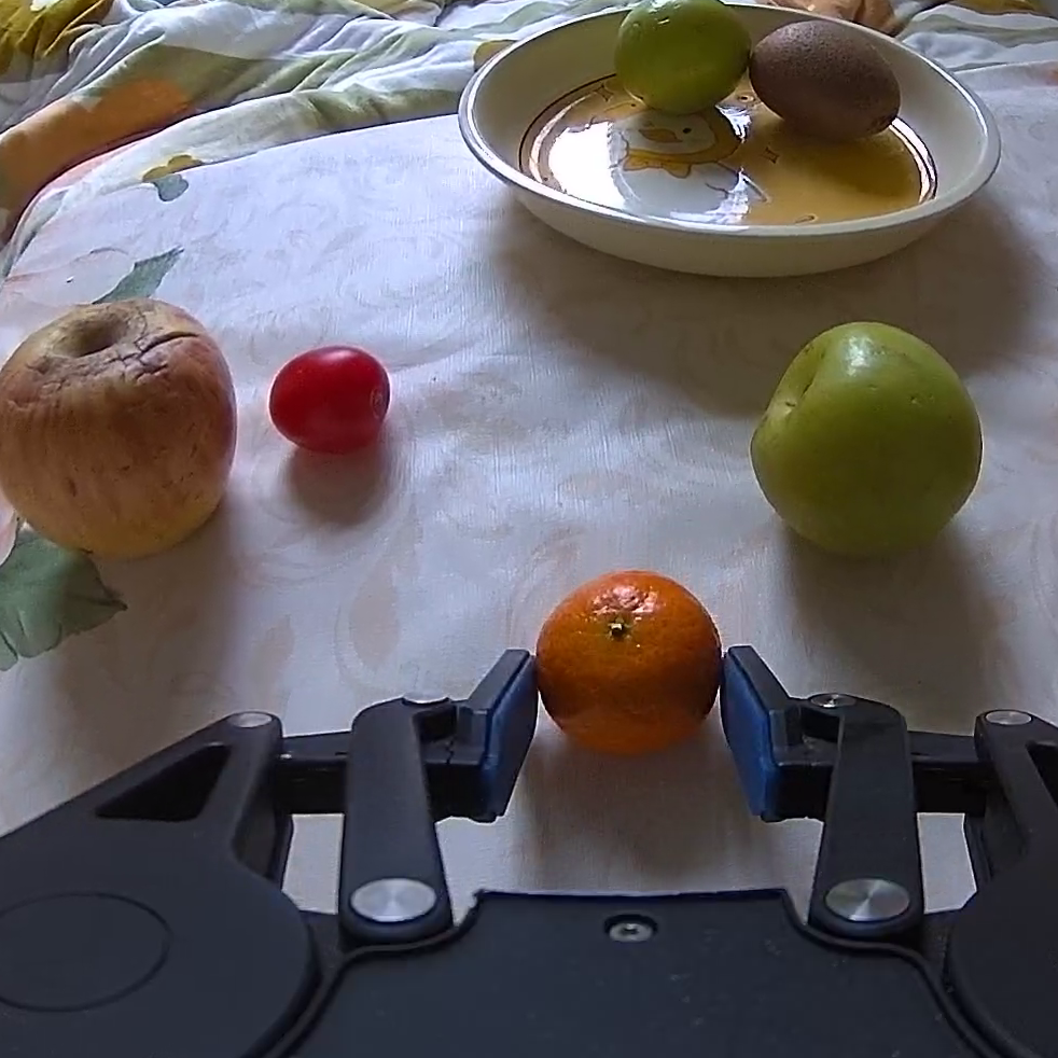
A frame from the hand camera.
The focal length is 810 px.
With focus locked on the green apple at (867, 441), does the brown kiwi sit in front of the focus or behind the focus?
behind the focus

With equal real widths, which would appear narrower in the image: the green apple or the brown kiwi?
the brown kiwi

